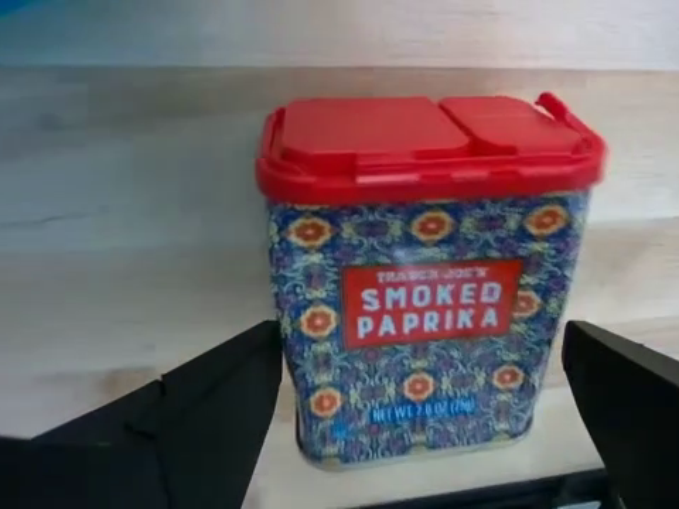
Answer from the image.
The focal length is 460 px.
**Looking at this photo, what's the depth of pixel (263,463)? (in millimetres)**
186

**What's the distance between pixel (386,85) and pixel (7,167)? (in millimetres)**
93

**I'd like to know how much farther pixel (7,167) is than pixel (594,375) from where the camera is. (in millimetres)**
28

**What's the camera's distance to pixel (545,420)? (in millimetres)**
189

**Is pixel (386,85) further back in the scene than pixel (178,461)?**
Yes

**camera to pixel (27,64) distance pls
(in millimetres)**
106

**Taking depth into account, what's the distance between pixel (594,375) and pixel (263,463)? (in millimetres)**
140

**Roughly how far is pixel (178,461) from pixel (545,420) in the actual scene? (in millimetres)**
172

